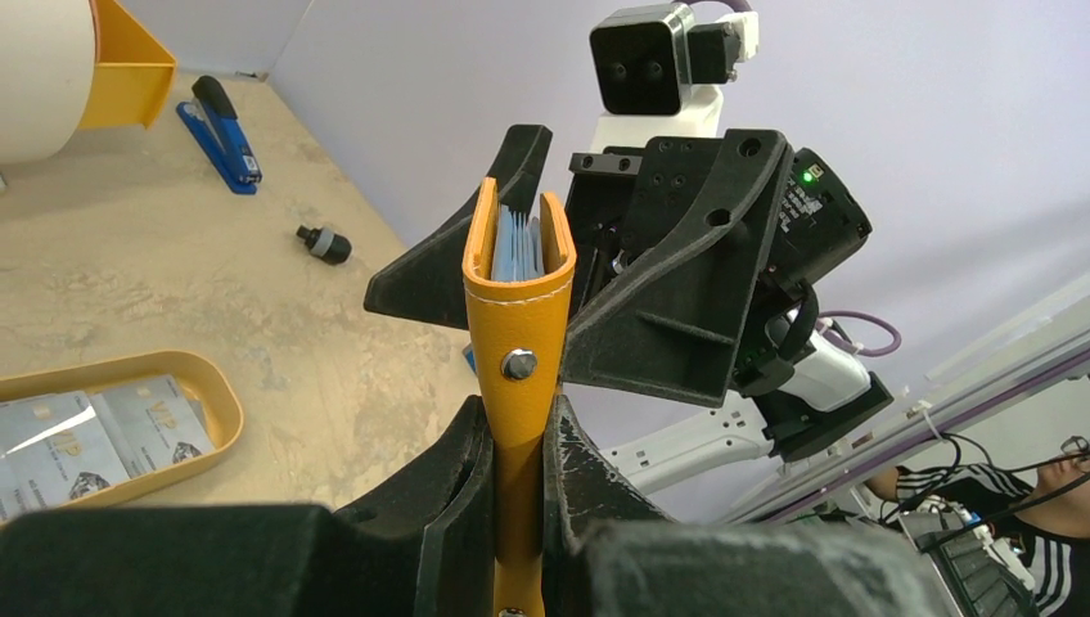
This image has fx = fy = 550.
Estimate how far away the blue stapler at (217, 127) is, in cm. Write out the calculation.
Physical size: about 14.6 cm
Opposite edges: (191, 87), (256, 185)
Size in the image = sqrt((256 - 191)^2 + (185 - 87)^2) = 118 px
Depth = focal length * physical size / size in the image = 550 * 14.6 / 118 = 68.1 cm
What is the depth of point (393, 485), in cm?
8.4
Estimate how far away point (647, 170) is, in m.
0.232
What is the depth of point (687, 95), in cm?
24.5
